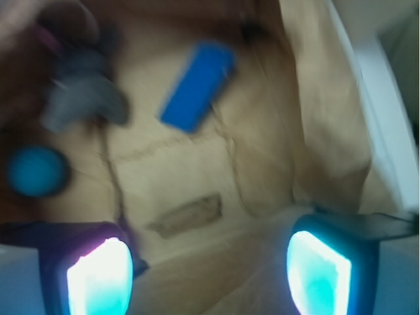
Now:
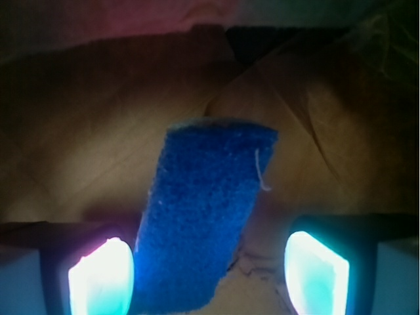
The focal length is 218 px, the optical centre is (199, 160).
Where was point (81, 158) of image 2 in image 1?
[161, 54]
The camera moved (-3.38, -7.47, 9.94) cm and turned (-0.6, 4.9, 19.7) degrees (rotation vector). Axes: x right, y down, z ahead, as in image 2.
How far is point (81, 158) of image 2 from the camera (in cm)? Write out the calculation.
Match in image 1: (161, 54)
Lens distortion: small
Corrected for the turn = (161, 54) rotated by (0.6, -4.9, -19.7) degrees = (106, 71)
Disparity in y = 71 - 158 = -87 px
Pixels from centre = 71 - 160 = -89 px
Depth = (focal length * move down - pixels from centre * move ahead) / disparity = (218 * (-7.47) - (-89) * 9.94) / (-87) = (-1628.46 - (-884.66)) / (-87) = -743.8 / (-87) = 8.5 cm
